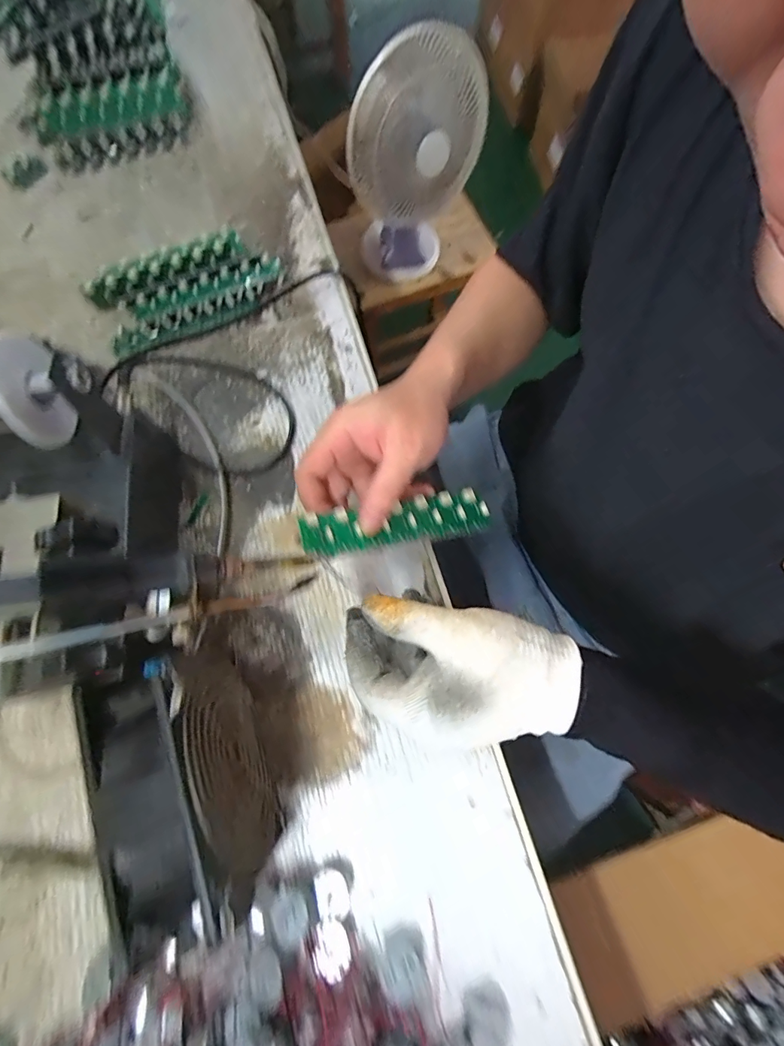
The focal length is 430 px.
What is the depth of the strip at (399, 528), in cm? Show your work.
Edges: (299, 540), (488, 507)
True size ≈ 13.3 cm
Size in pixels = sqrt((488 - 299)^2 + (540 - 507)^2) = 192 px
Distance = focal length * true size / size in pixels = 430 * 13.3 / 192 = 29.8 cm
